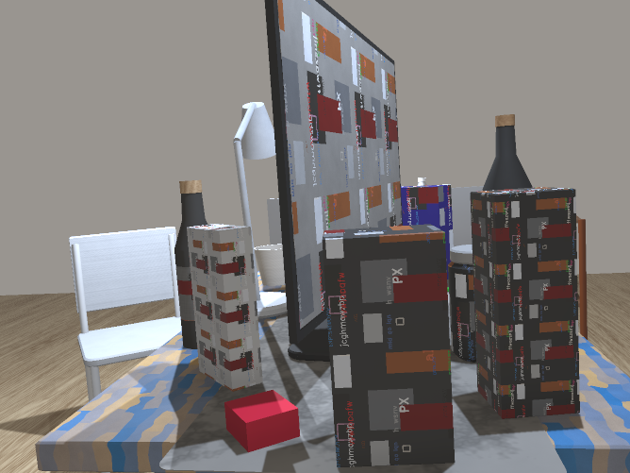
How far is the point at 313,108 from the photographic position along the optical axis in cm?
57.1

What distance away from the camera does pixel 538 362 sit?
502 millimetres

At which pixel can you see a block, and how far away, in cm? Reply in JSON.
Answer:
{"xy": [261, 420], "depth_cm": 47.9}

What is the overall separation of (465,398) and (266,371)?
234mm

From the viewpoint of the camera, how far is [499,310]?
1.624 ft

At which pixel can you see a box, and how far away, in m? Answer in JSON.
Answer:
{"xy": [389, 346], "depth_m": 0.429}

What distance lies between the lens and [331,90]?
63.1 centimetres

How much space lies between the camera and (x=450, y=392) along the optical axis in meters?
0.431

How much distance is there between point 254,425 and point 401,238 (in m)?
0.203

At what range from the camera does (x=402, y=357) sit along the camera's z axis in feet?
1.408

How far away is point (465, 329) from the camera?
2.128 ft

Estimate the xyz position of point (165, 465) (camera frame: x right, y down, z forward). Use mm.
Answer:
(-122, 187, 461)

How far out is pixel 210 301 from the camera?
63.0 cm

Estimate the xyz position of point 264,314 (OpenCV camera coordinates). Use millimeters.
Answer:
(-82, 127, 913)

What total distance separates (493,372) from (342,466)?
0.171 meters

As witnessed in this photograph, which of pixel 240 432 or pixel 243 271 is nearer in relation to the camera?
pixel 240 432

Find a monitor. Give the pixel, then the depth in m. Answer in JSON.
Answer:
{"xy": [325, 142], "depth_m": 0.607}

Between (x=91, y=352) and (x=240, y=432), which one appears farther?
(x=91, y=352)

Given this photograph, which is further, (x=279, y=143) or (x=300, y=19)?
(x=300, y=19)

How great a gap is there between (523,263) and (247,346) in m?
0.301
